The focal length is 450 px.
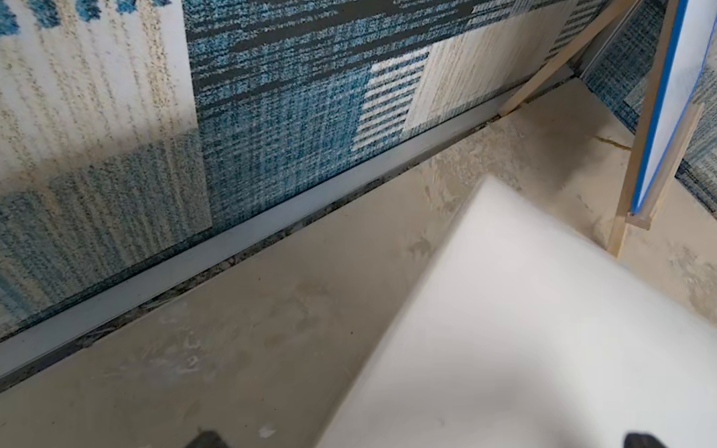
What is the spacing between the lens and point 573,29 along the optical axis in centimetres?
55.1

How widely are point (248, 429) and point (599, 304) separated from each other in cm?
25.8

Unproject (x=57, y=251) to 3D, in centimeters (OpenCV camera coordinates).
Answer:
(-17.8, 1.5, 30.8)

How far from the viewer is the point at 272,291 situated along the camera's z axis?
1.199 feet

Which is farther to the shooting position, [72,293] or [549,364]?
[72,293]

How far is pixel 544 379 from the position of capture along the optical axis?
0.109m

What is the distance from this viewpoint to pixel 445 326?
11.0cm

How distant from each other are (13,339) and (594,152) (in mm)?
568

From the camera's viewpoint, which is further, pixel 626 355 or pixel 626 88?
pixel 626 88

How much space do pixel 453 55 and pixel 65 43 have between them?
30.6 centimetres

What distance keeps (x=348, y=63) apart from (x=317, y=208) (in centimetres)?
13.4

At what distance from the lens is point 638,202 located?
1.176ft

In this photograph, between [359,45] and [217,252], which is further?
[217,252]

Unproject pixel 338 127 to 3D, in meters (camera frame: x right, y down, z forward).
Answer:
(-0.015, -0.079, 0.394)

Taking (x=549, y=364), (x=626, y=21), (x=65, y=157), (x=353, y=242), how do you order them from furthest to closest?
(x=626, y=21) > (x=353, y=242) > (x=65, y=157) > (x=549, y=364)

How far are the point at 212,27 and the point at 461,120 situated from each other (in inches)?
12.74

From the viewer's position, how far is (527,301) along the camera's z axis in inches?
4.80

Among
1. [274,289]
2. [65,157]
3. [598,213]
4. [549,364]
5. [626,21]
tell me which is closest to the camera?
[549,364]

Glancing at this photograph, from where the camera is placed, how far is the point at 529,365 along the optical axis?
11.0 cm

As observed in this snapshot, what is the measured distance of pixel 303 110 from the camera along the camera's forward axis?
0.347m

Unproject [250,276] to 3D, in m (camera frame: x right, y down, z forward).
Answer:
(-0.080, 0.037, 0.369)

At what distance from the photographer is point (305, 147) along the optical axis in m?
0.385

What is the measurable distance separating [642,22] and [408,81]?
14.99 inches
